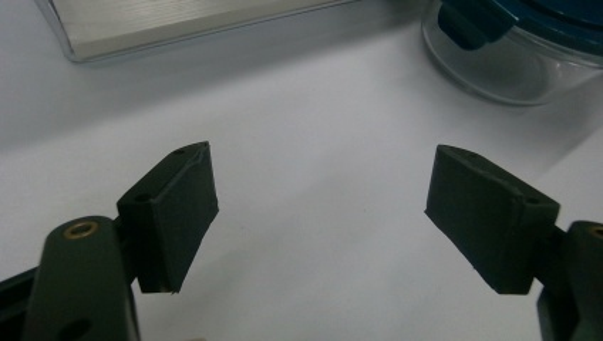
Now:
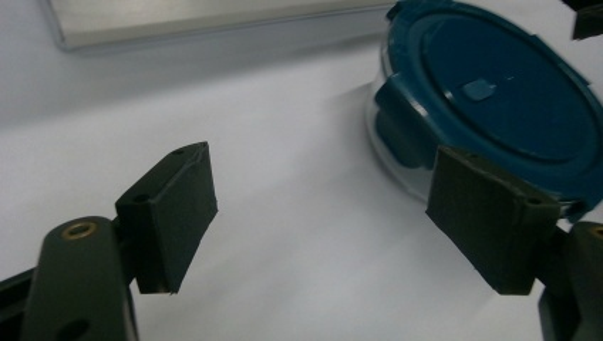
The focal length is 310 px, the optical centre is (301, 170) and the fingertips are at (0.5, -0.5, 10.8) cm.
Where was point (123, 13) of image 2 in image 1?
[130, 19]
